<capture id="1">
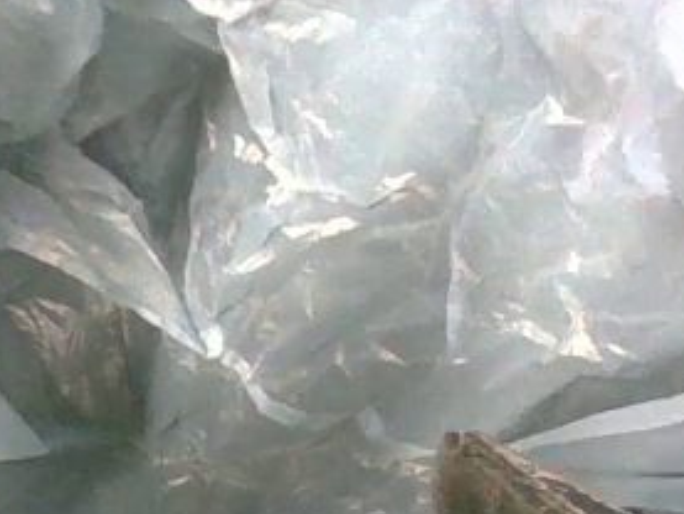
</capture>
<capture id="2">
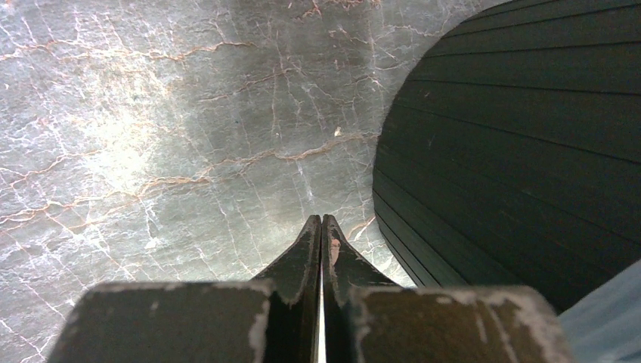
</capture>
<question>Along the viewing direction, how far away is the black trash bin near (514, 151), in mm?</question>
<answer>106 millimeters</answer>
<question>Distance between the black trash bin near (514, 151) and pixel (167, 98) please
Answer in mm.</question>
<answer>134 millimeters</answer>
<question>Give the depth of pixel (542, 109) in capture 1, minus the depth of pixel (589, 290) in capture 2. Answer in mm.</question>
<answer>114 millimeters</answer>
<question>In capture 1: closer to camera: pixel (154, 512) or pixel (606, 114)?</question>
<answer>pixel (606, 114)</answer>
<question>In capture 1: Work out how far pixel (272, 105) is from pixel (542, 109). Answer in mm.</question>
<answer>49 millimeters</answer>
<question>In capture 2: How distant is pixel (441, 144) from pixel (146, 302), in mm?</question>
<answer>125 millimeters</answer>
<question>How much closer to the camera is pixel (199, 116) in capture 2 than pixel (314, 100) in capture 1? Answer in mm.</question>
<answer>69 millimeters</answer>
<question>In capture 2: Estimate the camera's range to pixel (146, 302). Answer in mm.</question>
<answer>32 millimeters</answer>
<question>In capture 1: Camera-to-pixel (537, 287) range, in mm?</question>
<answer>221 millimeters</answer>
